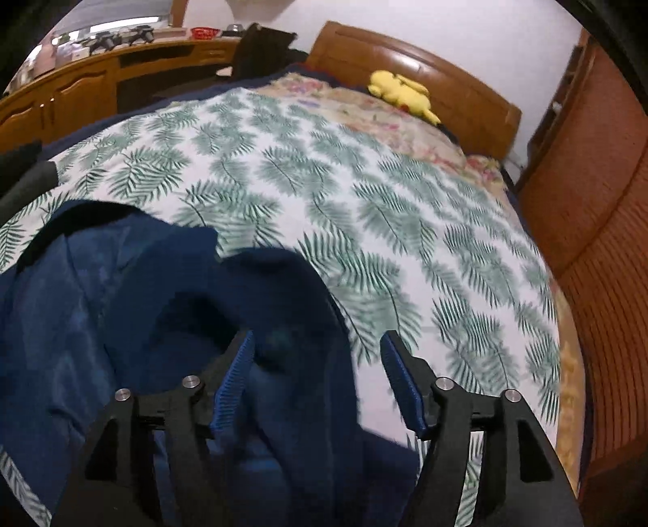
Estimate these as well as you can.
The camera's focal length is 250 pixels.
If I'm looking through this camera, how far away is the spot at pixel (195, 165) (mm)? Digits only.
Answer: 386
Quick one: depth of the spot at pixel (349, 274) (mm)? Digits only.
Answer: 322
Guess how far the spot at pixel (135, 142) is from the lens. Give it in mm. Digits only.
Answer: 383
The spot at pixel (344, 56) and the spot at pixel (195, 165): distance (mm)? Digits only.
Answer: 1498
